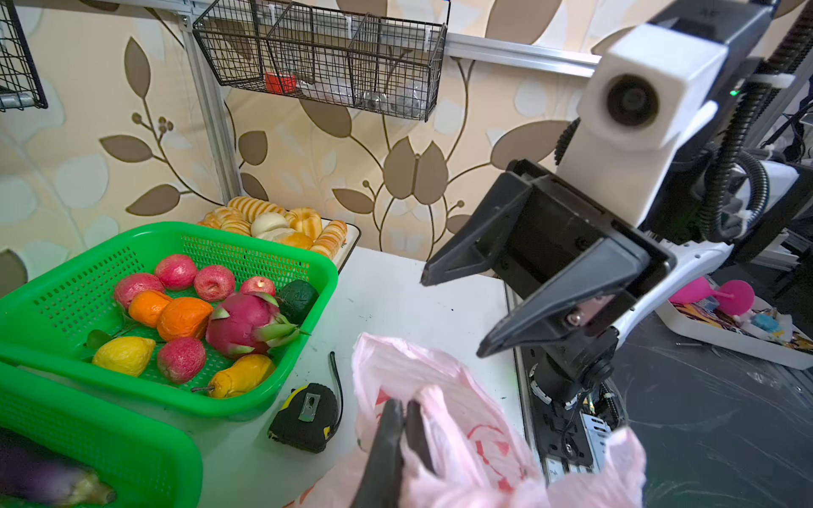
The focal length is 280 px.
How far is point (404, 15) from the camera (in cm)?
49.2
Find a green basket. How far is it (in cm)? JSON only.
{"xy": [142, 456], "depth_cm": 27.3}
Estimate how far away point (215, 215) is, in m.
0.64
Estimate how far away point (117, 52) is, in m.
0.46
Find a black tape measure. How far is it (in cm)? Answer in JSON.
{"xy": [306, 422], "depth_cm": 34.6}
